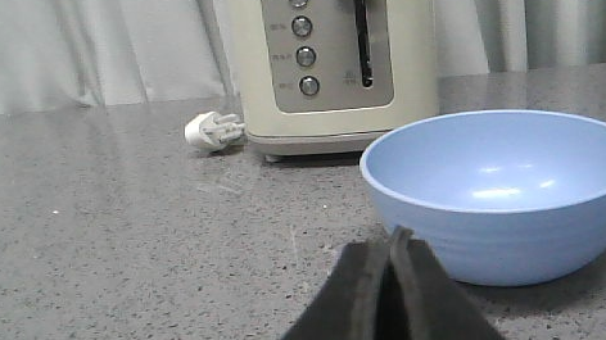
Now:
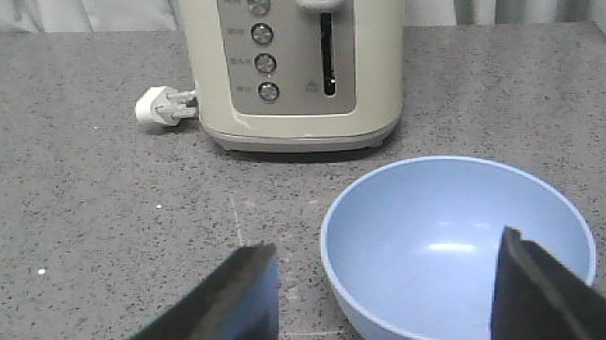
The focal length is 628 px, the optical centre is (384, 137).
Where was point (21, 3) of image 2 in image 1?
[85, 79]
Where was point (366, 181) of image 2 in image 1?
[405, 130]
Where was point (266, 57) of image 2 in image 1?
[306, 50]
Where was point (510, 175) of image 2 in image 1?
[549, 119]
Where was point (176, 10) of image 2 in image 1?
[225, 75]
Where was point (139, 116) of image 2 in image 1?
[188, 138]
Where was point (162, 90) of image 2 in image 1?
[210, 114]
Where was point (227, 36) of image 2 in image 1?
[270, 33]
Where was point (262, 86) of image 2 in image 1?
[303, 81]
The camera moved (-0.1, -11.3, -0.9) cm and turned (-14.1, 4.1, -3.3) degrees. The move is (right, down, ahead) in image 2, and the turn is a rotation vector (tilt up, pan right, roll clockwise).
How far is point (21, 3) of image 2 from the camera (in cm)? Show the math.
Same point in image 1: (85, 79)
Lens distortion: small
Corrected for the turn = (85, 79) rotated by (14.1, -4.1, 3.3) degrees = (16, -110)
Disparity in y = -110 - 3 = -113 px
Pixels from centre = -110 - 137 = -247 px
Depth = (focal length * move down - pixels from centre * move ahead) / disparity = (628 * (-11.3) - (-247) * (-0.9)) / (-113) = (-7096.4 - 222.3) / (-113) = -7318.7 / (-113) = 64.8 cm
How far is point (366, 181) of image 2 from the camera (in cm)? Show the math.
Same point in image 1: (405, 130)
Lens distortion: small
Corrected for the turn = (405, 130) rotated by (14.1, -4.1, 3.3) degrees = (365, -28)
Disparity in y = -28 - 181 = -209 px
Pixels from centre = -28 - 137 = -165 px
Depth = (focal length * move down - pixels from centre * move ahead) / disparity = (628 * (-11.3) - (-165) * (-0.9)) / (-209) = (-7096.4 - 148.5) / (-209) = -7244.9 / (-209) = 34.7 cm
